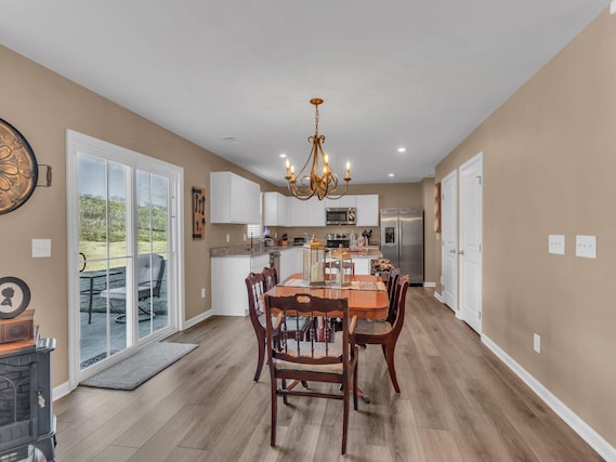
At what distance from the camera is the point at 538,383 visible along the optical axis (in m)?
2.56

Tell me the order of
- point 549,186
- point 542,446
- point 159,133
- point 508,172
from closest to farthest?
point 542,446 → point 549,186 → point 508,172 → point 159,133

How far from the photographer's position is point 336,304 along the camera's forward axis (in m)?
1.85

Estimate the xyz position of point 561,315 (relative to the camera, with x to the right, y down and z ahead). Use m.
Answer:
(1.73, 0.58, 2.29)

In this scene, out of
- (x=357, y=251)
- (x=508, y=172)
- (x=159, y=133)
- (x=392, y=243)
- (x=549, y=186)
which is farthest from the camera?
(x=392, y=243)

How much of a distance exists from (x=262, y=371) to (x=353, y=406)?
38.2 inches

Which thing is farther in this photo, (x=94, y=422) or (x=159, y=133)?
(x=159, y=133)

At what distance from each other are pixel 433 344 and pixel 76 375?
3378mm

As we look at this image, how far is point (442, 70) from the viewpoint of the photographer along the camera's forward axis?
8.40 ft

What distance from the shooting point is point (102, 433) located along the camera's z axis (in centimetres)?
214

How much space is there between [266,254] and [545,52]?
4.38 meters

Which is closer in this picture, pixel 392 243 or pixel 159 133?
pixel 159 133

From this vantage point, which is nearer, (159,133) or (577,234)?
(577,234)

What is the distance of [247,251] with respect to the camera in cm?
615

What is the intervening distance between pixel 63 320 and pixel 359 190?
6.93m

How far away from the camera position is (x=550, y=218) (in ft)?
8.00

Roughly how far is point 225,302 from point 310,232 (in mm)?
4168

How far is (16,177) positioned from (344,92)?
2511 mm

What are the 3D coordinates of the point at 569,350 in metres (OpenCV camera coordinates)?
(1.72, 0.78, 2.19)

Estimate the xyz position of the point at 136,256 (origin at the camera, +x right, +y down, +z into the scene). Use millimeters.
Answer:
(-1783, 272, 3566)

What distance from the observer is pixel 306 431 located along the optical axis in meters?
2.15

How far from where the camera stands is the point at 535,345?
2.63 m

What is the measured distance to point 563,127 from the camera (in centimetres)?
227
